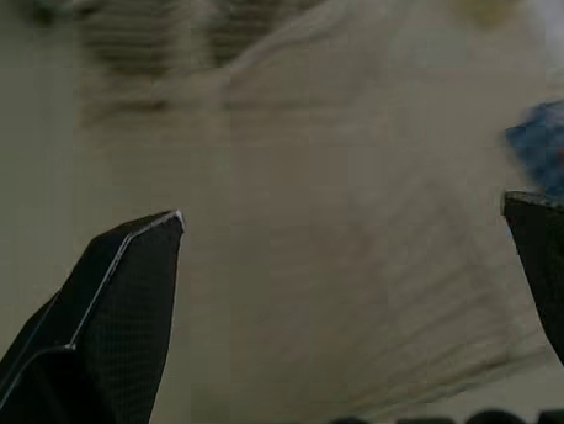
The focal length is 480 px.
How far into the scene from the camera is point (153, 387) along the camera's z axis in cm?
8.3

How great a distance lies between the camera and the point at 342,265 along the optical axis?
0.379 meters

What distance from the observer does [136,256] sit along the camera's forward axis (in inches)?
3.13

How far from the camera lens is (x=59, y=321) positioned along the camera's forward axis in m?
0.065

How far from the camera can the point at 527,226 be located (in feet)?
0.299

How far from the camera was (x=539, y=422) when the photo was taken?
0.173ft

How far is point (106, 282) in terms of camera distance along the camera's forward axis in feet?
0.230

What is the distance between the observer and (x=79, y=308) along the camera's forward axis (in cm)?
6.6
